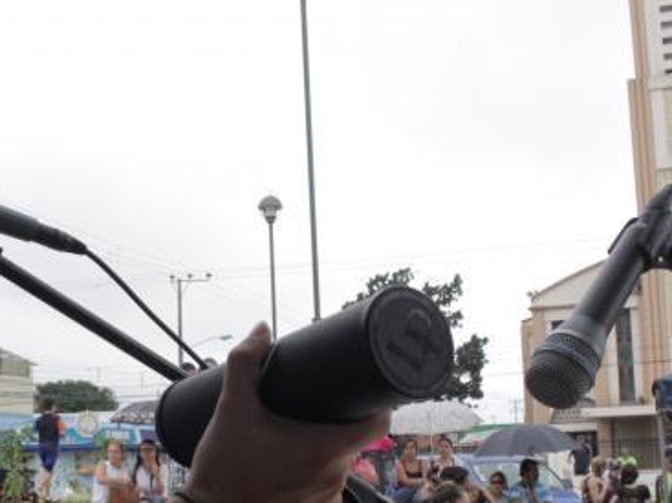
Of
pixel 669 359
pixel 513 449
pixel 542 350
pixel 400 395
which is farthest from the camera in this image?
pixel 669 359

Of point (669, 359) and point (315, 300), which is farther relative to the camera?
point (669, 359)

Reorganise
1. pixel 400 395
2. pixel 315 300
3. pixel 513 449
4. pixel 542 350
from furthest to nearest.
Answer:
pixel 513 449 > pixel 315 300 > pixel 542 350 > pixel 400 395

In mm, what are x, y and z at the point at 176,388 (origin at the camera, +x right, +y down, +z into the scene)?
(-190, 164, 1228)

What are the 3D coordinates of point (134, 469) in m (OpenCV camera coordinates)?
(-2.27, 2.46, 11.52)

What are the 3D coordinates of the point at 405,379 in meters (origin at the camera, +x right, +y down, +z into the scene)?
(0.06, 0.11, 0.91)

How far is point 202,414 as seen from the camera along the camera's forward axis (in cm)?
116

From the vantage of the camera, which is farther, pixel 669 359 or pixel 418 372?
pixel 669 359

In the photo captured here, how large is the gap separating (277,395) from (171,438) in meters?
0.30

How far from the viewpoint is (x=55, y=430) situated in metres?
19.3

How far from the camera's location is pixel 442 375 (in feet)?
3.11

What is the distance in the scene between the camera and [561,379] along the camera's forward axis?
5.74 ft

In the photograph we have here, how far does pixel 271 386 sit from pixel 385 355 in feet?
0.40

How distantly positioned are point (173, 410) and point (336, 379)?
1.16 ft

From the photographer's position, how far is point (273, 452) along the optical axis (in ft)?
3.12

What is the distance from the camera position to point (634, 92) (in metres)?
52.0

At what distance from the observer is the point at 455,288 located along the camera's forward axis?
5884 cm

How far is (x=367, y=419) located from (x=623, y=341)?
2119 inches

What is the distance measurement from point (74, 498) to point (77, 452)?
9.45 metres

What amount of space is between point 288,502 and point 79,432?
47320mm

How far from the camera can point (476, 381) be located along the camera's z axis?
5550cm

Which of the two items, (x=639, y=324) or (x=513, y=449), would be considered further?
(x=639, y=324)

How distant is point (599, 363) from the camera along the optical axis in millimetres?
1798
